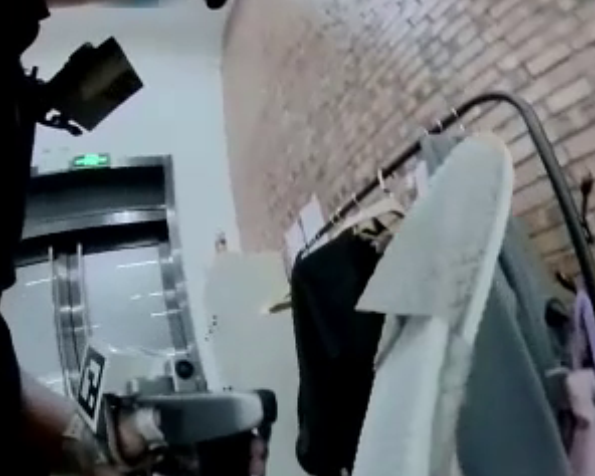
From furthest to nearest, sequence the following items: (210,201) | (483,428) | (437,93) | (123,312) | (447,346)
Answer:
(210,201) → (123,312) → (437,93) → (483,428) → (447,346)

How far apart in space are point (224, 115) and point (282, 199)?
6.424 ft

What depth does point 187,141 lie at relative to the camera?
10.535 feet

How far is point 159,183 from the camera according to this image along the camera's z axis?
3.021 m

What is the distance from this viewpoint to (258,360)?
1.674 metres

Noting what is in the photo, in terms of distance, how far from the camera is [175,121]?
3.268 m

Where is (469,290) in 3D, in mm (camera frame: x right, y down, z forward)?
(66, 18, 106)

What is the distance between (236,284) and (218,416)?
67.06 inches

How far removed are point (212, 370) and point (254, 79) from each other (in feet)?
7.629

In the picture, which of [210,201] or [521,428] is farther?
[210,201]

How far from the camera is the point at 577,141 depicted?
1.677ft

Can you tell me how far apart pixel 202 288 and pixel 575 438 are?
272.8 centimetres

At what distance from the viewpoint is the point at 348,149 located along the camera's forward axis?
133.7 cm

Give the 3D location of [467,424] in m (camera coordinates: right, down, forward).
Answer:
(0.180, 0.201, 0.252)

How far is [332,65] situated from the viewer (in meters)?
1.488

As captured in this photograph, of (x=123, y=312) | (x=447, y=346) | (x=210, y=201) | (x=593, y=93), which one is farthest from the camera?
(x=210, y=201)

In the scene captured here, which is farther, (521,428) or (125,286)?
(125,286)

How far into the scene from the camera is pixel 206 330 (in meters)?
2.532

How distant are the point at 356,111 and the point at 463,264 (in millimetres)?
1304

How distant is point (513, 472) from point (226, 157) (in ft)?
11.059

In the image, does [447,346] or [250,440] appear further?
[250,440]

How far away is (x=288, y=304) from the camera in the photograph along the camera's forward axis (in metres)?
1.007

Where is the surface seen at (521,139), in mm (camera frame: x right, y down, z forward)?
(517, -285, 641)
